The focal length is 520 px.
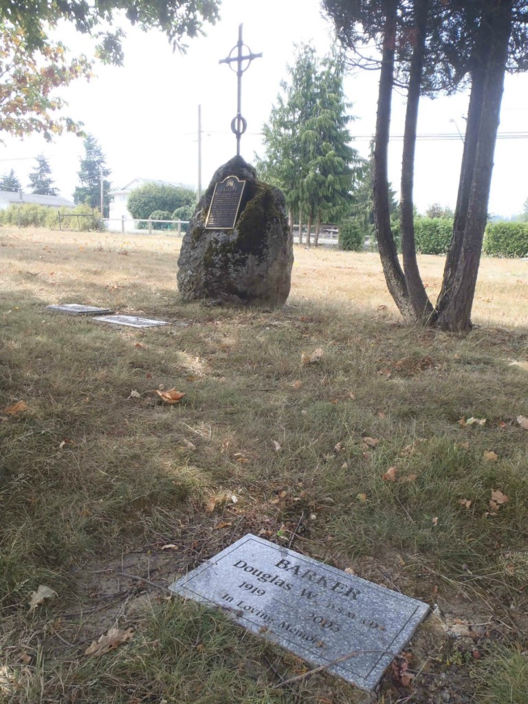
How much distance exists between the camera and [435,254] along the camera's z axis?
94.5ft

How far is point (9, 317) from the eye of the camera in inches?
229

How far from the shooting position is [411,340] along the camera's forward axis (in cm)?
594

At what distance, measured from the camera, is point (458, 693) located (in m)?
1.62

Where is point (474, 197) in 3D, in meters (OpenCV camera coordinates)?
(2.41, -1.77, 5.93)

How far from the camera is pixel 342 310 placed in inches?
296

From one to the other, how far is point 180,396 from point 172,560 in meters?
1.76

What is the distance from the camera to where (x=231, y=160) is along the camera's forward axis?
25.7 feet

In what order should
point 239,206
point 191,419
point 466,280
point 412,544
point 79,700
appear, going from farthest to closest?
point 239,206 > point 466,280 > point 191,419 > point 412,544 > point 79,700

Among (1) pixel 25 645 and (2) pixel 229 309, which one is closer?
(1) pixel 25 645

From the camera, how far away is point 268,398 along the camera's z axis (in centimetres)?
405

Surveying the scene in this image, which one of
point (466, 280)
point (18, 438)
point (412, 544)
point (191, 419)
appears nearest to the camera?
point (412, 544)

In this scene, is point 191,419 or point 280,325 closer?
point 191,419

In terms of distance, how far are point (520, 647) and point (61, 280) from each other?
8860 millimetres

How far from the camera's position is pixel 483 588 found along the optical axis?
2.11m

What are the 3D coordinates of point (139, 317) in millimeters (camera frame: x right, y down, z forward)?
(-1621, -451, 6730)

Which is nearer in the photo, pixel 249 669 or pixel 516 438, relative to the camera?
pixel 249 669

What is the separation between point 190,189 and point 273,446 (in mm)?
74414

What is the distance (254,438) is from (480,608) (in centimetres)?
165

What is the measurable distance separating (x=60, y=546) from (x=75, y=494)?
38 centimetres

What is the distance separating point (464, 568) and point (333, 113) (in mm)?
28238

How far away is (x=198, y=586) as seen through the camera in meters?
2.04

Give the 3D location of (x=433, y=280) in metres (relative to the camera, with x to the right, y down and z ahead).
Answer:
(3.86, -1.62, 11.80)
